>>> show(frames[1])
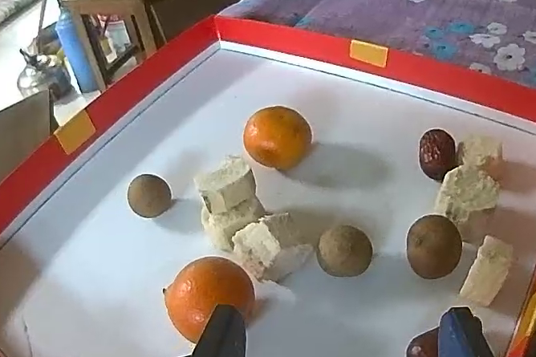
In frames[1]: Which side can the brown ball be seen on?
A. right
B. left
A
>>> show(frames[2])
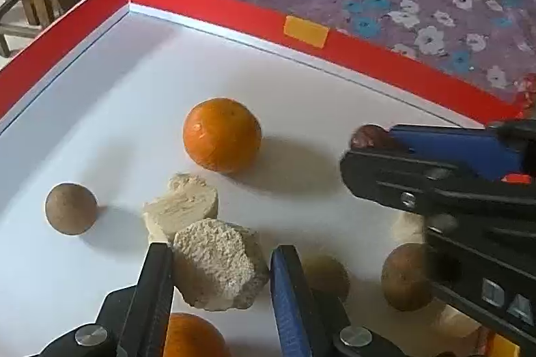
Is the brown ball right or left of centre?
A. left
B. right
A
